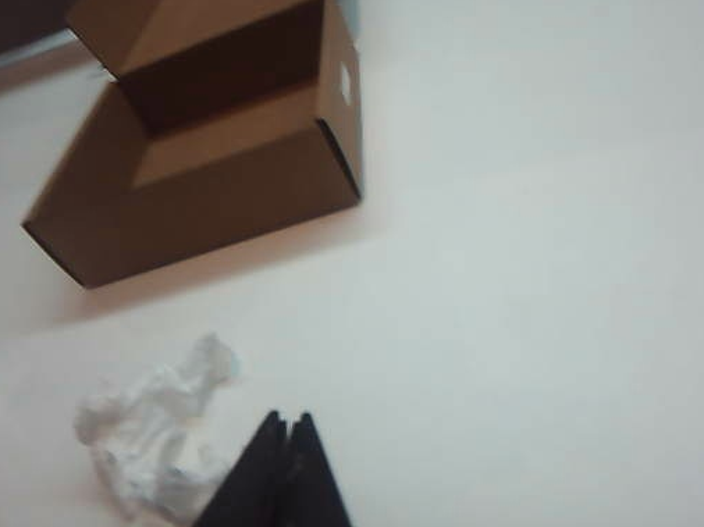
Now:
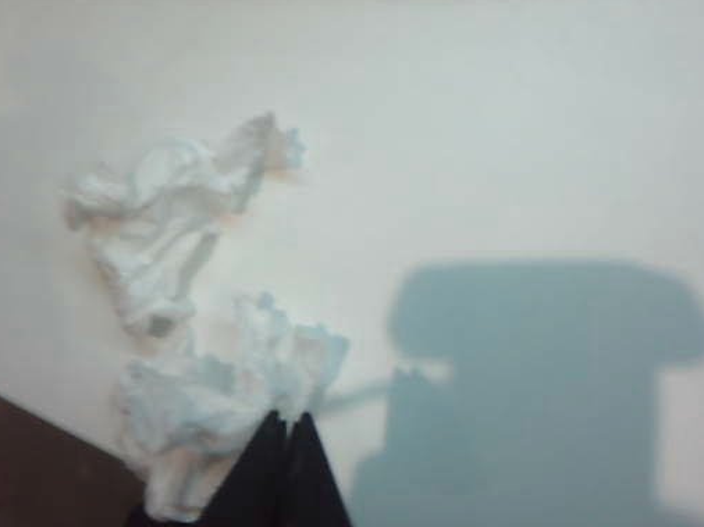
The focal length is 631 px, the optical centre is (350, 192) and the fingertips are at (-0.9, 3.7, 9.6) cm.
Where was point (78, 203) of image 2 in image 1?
[87, 410]
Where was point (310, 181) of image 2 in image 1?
[248, 379]
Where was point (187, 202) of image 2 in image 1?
[162, 405]
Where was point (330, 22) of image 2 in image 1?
[249, 289]
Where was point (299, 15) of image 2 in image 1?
[229, 291]
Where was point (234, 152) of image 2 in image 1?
[191, 362]
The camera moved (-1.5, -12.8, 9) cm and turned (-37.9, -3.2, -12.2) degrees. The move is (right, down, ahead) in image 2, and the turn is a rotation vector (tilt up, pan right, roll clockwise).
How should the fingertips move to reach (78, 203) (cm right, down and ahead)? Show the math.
In image 1: (87, 410)
Lens distortion: small
Corrected for the turn = (87, 410) rotated by (37.9, 3.2, 12.2) degrees = (128, -79)
Shift in y = -79 − 203 = -282 px
Pixels from centre = -79 − 192 = -271 px
Depth = (focal length × move down − pixels from centre × move ahead) ÷ shift = (631 × (-12.8) − (-271) × 9) ÷ (-282) = (-8076.8 − (-2439)) ÷ (-282) = -5637.8 ÷ (-282) = 20.0 cm
Right of the camera = (x − centre x) × depth ÷ focal length = (78 − 350) × 20.0 ÷ 631 = -8.6 cm
Down from the camera = (y − centre y) × depth ÷ focal length = (203 − 192) × 20.0 ÷ 631 = 0.3 cm
Offset = (right, down, depth) − fingertips = (-8.6, 0.3, 20.0) − (-0.9, 3.7, 9.6) = (-7.7, -3.4, 10.4) cm
Between the fingers? no
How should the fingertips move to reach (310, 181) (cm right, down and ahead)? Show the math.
In image 1: (248, 379)
Lens distortion: small
Corrected for the turn = (248, 379) rotated by (37.9, 3.2, 12.2) degrees = (290, -76)
Shift in y = -76 − 181 = -257 px
Pixels from centre = -76 − 192 = -268 px
Depth = (focal length × move down − pixels from centre × move ahead) ÷ shift = (631 × (-12.8) − (-268) × 9) ÷ (-257) = (-8076.8 − (-2412)) ÷ (-257) = -5664.8 ÷ (-257) = 22.0 cm
Right of the camera = (x − centre x) × depth ÷ focal length = (310 − 350) × 22.0 ÷ 631 = -1.4 cm
Down from the camera = (y − centre y) × depth ÷ focal length = (181 − 192) × 22.0 ÷ 631 = -0.4 cm
Offset = (right, down, depth) − fingertips = (-1.4, -0.4, 22.0) − (-0.9, 3.7, 9.6) = (-0.5, -4.1, 12.4) cm
Between the fingers? no
